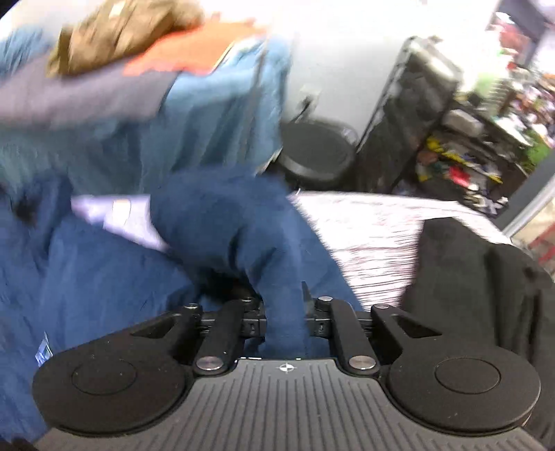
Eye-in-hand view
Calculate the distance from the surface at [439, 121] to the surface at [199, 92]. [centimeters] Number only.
54.3
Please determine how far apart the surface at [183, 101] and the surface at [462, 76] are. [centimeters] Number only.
68.4
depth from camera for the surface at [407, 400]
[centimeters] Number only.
4.2
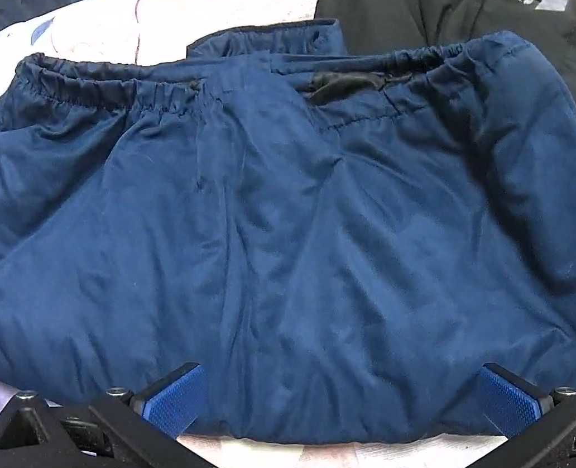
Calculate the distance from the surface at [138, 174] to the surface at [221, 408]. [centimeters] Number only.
18.8
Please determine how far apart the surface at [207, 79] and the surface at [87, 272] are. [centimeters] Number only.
18.0
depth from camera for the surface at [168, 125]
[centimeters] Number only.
32.5
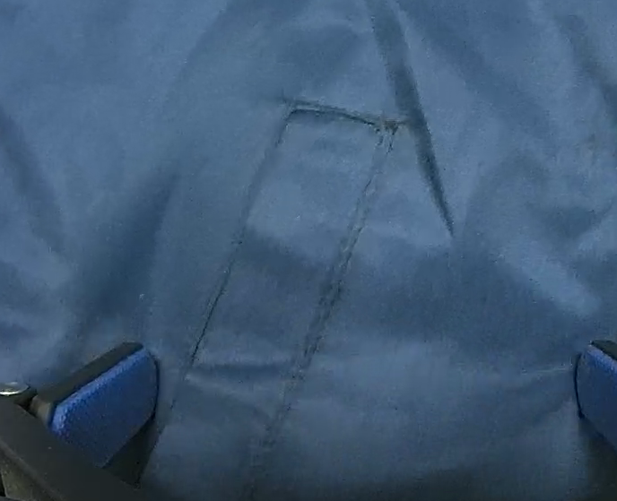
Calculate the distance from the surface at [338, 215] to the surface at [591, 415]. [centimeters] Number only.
6.5
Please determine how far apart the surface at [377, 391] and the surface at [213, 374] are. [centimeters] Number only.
3.4
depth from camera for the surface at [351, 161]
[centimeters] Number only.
13.9
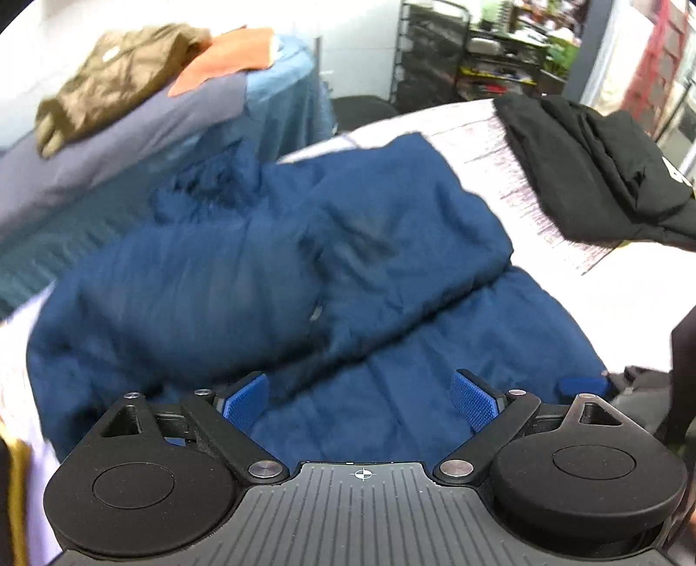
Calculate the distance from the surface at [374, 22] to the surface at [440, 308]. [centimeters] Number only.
133.2
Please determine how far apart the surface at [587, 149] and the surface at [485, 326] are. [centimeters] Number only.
37.4
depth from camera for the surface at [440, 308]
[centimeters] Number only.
28.9
